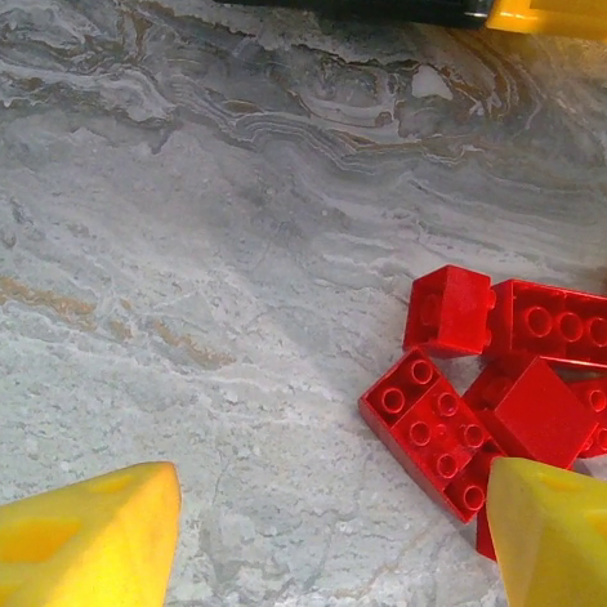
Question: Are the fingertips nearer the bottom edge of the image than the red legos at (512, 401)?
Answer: yes

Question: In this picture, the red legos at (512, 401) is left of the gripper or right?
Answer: right

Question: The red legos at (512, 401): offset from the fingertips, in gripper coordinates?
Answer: 6.9 cm right / 4.6 cm down / 8.7 cm forward

